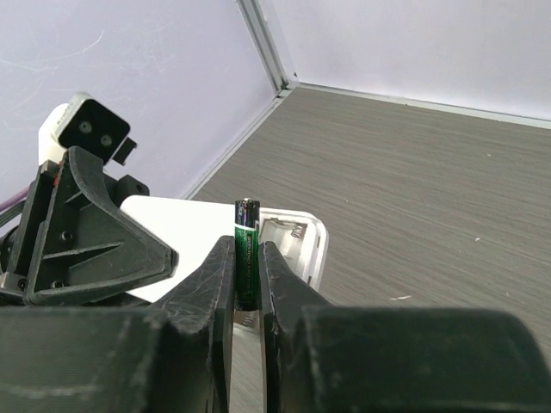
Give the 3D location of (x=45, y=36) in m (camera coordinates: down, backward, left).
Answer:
(-0.250, -0.524, 0.338)

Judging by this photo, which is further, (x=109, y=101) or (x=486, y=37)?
(x=109, y=101)

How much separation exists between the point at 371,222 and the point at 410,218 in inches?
2.08

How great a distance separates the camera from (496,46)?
54.5 centimetres

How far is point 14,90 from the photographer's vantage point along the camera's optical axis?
517mm

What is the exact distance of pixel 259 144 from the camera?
0.751m

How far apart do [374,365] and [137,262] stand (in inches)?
6.36

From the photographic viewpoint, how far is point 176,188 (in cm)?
78.3

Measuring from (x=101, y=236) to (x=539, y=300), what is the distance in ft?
1.460

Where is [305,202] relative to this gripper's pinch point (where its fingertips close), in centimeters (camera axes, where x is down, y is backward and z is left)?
(-2.4, -46.5, -5.9)

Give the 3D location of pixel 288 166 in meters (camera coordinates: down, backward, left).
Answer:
(-0.073, -0.683, -0.023)

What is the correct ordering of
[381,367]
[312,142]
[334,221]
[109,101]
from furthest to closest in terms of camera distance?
[312,142]
[109,101]
[334,221]
[381,367]

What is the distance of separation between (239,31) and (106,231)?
68.9 cm

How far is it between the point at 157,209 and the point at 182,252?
0.119 ft

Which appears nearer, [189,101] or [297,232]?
[297,232]

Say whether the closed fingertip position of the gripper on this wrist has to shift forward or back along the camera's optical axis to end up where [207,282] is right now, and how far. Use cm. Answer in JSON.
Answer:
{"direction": "back", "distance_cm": 5.2}

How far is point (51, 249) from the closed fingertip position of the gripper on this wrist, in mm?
120

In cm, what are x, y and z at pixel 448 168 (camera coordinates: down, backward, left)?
(-5.7, -56.3, -25.5)

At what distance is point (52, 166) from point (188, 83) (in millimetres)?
543

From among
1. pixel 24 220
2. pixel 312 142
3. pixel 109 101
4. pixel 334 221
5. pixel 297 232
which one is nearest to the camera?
pixel 297 232

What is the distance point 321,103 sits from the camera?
0.766 m

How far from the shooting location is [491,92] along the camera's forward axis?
0.600 meters

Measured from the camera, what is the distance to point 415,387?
0.031 m

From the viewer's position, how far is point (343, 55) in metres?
0.726

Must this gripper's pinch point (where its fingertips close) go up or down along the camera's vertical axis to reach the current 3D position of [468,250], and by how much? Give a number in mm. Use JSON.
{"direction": "down", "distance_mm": 38}

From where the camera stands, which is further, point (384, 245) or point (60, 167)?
point (384, 245)

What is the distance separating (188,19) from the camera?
679 millimetres
